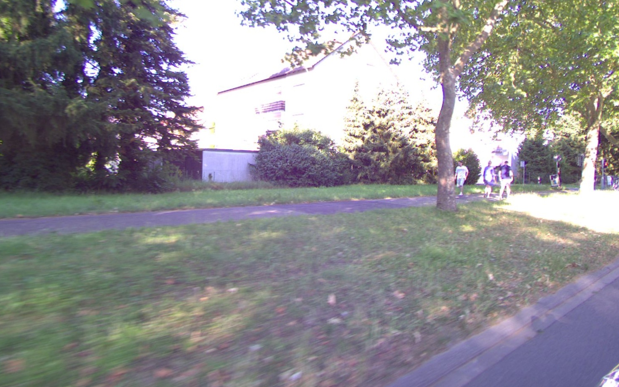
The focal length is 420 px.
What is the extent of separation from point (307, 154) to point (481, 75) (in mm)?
11235

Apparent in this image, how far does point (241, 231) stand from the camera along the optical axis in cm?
742

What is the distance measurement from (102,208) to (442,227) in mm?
7925

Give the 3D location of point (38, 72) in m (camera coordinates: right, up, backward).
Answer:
(-11.49, 4.92, -16.74)

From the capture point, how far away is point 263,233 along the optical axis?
7232 mm

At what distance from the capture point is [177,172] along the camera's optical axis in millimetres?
24909

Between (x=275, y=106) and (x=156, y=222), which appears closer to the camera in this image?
(x=156, y=222)

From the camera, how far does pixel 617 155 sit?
6967 centimetres

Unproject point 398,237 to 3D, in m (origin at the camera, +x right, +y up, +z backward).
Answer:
(1.60, -0.76, -7.78)

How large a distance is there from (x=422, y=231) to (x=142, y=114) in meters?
14.2

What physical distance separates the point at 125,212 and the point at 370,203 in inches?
318

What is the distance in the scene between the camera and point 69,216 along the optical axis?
29.1 ft

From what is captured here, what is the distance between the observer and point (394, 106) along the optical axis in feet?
121

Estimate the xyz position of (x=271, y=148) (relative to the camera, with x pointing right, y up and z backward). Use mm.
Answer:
(-2656, 2989, -28714)

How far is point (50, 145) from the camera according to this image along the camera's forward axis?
17.3 m

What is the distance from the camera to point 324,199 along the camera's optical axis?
1519 centimetres

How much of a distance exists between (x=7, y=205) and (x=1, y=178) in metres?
7.12

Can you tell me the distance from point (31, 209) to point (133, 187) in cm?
1152

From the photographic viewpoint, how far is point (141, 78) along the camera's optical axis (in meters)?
19.9

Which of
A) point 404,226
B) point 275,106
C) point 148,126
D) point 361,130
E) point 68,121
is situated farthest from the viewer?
point 275,106

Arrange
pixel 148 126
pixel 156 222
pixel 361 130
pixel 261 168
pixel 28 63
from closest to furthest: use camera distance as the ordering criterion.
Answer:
pixel 156 222, pixel 28 63, pixel 148 126, pixel 261 168, pixel 361 130

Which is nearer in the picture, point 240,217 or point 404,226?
point 404,226

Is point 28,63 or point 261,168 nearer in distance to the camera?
point 28,63
